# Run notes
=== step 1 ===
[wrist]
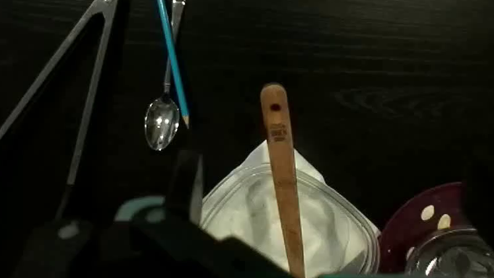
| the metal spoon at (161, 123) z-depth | 52.1 centimeters |
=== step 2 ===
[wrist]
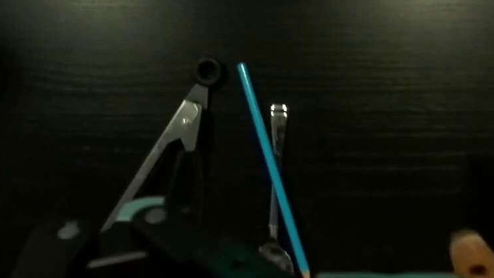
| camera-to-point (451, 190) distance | 36.4 centimeters |
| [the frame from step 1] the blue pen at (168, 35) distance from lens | 48.6 centimeters |
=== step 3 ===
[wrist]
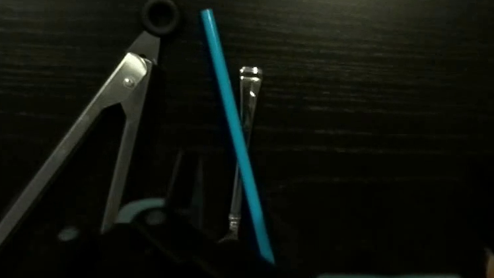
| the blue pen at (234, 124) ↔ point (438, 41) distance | 13.8 centimeters |
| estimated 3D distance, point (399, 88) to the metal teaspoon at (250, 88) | 9.4 centimeters |
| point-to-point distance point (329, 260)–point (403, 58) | 13.6 centimeters |
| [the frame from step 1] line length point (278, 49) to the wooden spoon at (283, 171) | 14.2 centimeters |
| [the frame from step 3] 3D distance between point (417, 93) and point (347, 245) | 10.6 centimeters |
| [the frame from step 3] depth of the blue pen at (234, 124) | 27.7 centimeters |
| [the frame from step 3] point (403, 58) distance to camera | 29.9 centimeters |
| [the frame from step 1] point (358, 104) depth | 50.6 centimeters |
